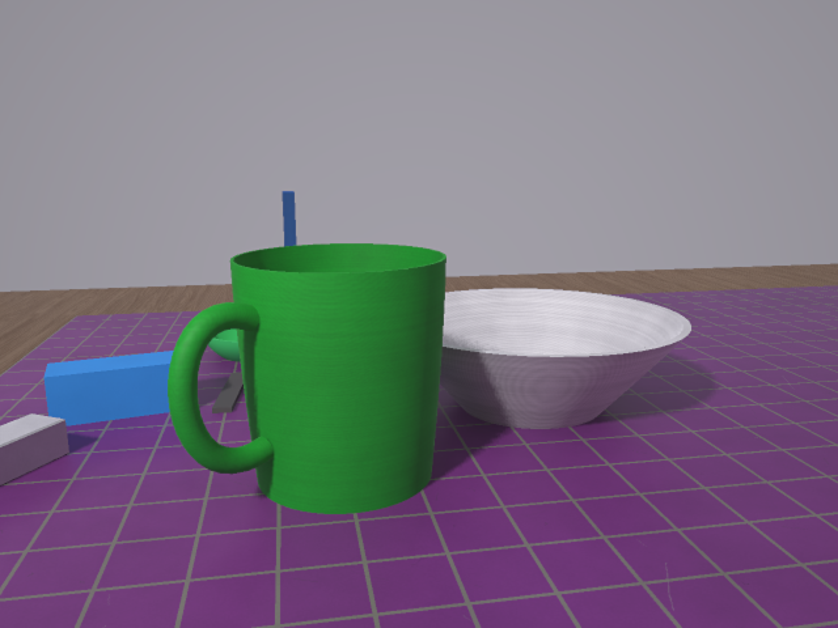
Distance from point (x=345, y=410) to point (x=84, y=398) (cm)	17.9
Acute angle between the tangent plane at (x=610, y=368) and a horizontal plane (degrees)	50
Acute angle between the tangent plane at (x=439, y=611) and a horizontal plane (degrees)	0
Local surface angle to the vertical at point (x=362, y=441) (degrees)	4
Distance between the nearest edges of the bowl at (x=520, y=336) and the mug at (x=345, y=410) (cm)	0.6
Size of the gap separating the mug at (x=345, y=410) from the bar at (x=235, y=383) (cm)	6.3
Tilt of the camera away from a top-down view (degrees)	77
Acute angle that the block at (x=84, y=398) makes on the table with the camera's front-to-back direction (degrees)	67
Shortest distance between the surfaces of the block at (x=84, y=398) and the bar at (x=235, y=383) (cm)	0.9
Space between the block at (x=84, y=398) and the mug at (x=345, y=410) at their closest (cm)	8.0
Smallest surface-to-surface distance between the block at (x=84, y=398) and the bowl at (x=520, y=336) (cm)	10.5
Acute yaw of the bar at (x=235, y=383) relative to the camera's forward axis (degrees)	5
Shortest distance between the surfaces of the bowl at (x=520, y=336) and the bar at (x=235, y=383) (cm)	9.5
